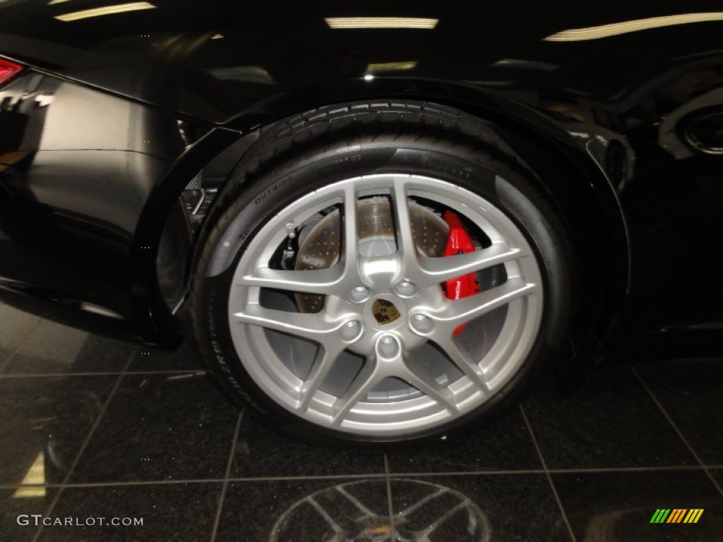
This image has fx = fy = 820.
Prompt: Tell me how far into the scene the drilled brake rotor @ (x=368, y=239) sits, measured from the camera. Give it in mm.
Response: 1415 millimeters.

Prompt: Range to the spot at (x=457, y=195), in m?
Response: 1.275 meters.

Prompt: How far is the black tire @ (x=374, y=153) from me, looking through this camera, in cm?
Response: 124.7 centimeters.

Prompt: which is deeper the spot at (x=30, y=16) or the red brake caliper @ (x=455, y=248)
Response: The red brake caliper @ (x=455, y=248).

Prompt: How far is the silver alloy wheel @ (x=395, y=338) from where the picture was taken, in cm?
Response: 139.8 centimeters.

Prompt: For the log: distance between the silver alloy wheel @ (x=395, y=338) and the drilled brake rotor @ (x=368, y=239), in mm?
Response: 176 millimeters.

